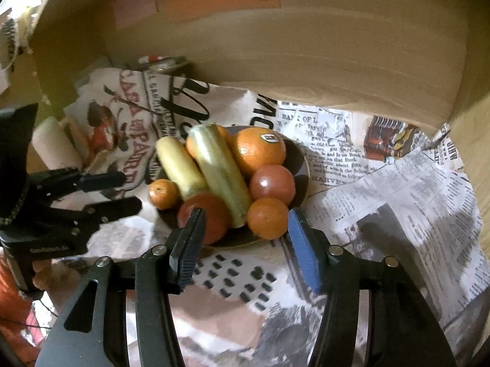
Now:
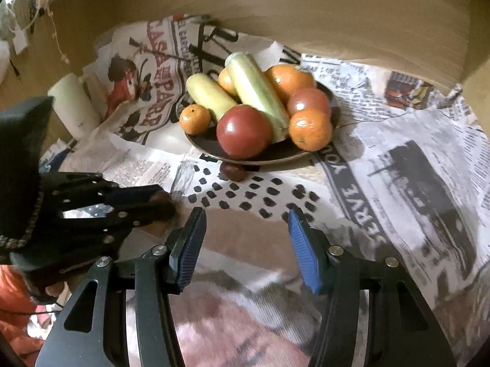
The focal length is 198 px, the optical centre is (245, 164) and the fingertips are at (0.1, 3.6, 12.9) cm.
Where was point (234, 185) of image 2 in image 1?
[200, 261]
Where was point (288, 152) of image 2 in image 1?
[249, 235]
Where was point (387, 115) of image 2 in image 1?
[363, 171]
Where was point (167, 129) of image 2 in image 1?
[141, 191]
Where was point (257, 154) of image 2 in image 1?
[217, 241]
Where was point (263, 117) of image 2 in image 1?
[223, 202]
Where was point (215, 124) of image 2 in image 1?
[181, 202]
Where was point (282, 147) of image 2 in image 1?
[242, 230]
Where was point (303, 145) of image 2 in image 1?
[260, 235]
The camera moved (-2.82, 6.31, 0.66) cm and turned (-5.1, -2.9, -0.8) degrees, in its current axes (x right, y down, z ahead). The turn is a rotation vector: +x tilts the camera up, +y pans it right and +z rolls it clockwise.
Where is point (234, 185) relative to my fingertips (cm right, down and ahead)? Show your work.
Match in image 1: (200, 261)
Lens distortion: too large to triangulate
Depth by eye ≈ 18.5 cm
Right of the camera = (x - centre x) · depth / focal length = (234 - 245) · 18.5 / 198 = -1.0 cm
Down from the camera = (y - centre y) · depth / focal length = (185 - 164) · 18.5 / 198 = 2.0 cm
From the fingertips = (right, down, depth) - fingertips = (-1.0, 2.0, 18.5) - (0.1, 3.6, 12.9) = (-1.1, -1.6, 5.6) cm
Is that point where the fingertips would close? no
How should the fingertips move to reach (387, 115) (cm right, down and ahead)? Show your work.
Match in image 1: (363, 171)
Lens distortion: too large to triangulate
Depth by eye ≈ 22.5 cm
Right of the camera ≈ 20.6 cm
Down from the camera ≈ -7.2 cm
From the fingertips = (right, down, depth) - fingertips = (20.6, -7.2, 22.5) - (0.1, 3.6, 12.9) = (20.5, -10.8, 9.6) cm
Is that point where the fingertips would close? no
